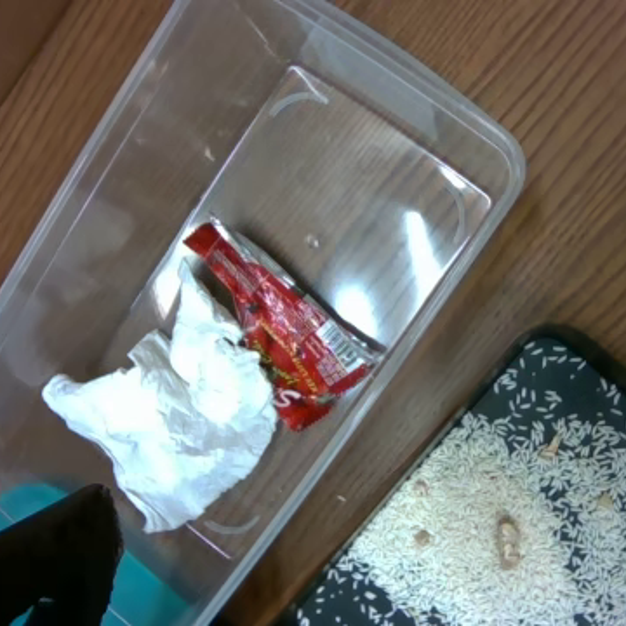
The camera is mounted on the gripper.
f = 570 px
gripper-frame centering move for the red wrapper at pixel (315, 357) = Left by 4.3 cm, down by 9.3 cm
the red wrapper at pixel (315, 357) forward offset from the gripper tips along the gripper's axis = 22.2 cm
